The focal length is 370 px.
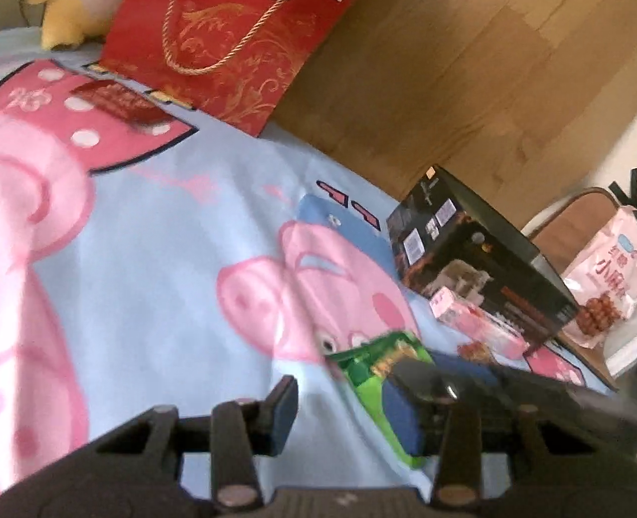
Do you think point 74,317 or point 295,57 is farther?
point 295,57

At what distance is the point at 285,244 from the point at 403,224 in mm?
147

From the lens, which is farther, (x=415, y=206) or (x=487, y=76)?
(x=487, y=76)

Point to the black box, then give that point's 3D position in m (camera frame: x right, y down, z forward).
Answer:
[477, 253], at (0.131, -0.006, 0.288)

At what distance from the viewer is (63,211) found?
0.546ft

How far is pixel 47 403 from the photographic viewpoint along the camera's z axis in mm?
103

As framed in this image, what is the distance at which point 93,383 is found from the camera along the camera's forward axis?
0.399 feet

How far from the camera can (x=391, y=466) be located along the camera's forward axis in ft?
0.552

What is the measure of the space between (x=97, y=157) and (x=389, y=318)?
0.771 feet

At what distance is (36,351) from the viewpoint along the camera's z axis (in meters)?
0.112

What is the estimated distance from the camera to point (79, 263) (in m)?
0.154

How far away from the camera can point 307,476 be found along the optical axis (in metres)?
0.144

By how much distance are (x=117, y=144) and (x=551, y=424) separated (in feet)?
0.937

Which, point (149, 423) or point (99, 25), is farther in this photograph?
point (99, 25)

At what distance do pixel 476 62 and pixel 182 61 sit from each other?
1.115ft

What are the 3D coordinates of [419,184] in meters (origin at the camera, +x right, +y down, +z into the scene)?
(0.103, -0.078, 0.372)

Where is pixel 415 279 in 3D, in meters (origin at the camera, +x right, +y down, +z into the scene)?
(0.082, 0.016, 0.307)

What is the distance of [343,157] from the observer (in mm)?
488

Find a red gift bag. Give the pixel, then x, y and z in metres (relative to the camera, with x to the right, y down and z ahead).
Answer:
[233,44], at (-0.083, -0.204, 0.304)
